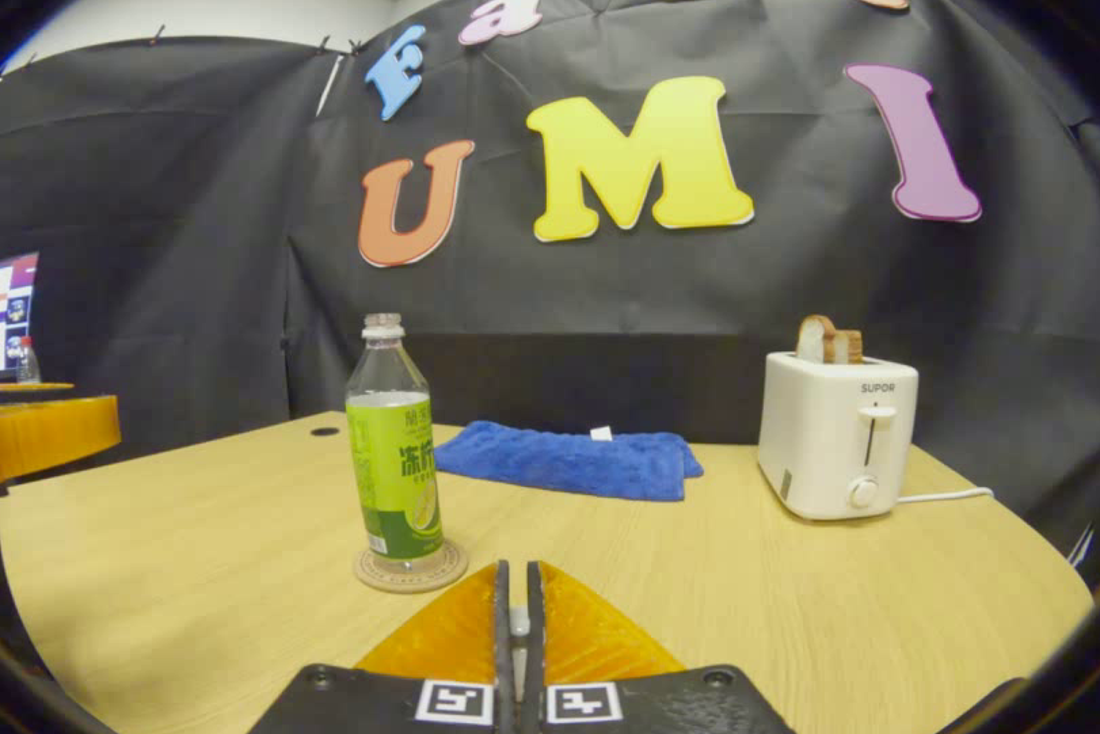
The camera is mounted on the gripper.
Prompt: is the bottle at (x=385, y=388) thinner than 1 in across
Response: No

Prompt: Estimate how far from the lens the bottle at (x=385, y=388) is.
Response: 27.8 cm

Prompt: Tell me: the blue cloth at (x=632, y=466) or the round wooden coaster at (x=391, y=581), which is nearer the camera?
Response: The round wooden coaster

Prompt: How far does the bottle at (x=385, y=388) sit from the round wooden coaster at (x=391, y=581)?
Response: 15.9 cm

